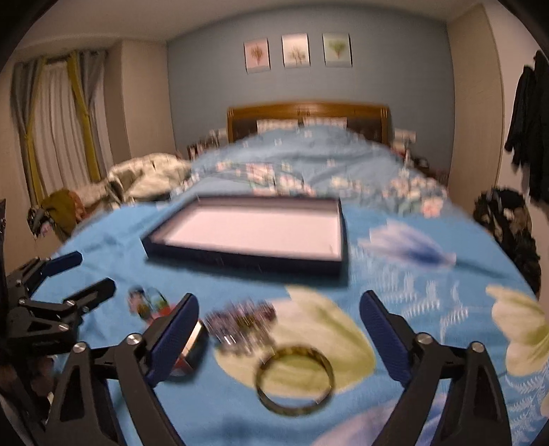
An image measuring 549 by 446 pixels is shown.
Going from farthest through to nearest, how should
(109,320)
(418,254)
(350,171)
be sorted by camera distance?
(350,171)
(418,254)
(109,320)

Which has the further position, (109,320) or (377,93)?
(377,93)

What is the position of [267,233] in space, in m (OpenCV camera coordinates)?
(-0.010, 0.016, 0.341)

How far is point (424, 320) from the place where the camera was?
0.163 metres

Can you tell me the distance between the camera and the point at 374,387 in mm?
118

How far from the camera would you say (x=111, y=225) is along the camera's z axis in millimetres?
418

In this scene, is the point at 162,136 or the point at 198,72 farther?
the point at 162,136

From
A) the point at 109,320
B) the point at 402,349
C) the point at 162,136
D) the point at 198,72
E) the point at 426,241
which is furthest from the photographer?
the point at 162,136

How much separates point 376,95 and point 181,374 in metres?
2.549

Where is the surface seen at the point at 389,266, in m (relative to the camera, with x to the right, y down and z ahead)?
(0.148, 0.054, 0.248)

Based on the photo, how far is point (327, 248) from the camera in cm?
29.4

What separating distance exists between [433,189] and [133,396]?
0.919 m

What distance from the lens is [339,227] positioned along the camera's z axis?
323 mm

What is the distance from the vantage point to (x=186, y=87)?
2.326 meters

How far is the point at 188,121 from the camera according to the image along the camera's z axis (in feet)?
8.417

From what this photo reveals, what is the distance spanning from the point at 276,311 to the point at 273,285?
1.54 inches

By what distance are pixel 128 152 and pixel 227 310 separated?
2672 millimetres

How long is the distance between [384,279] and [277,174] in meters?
0.781

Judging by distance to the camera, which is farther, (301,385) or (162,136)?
(162,136)

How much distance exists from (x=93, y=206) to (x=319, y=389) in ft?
8.022

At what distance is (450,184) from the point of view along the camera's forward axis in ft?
6.209

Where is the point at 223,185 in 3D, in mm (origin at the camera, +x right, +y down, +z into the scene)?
(-173, -127, 713)

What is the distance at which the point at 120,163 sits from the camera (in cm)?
215.1
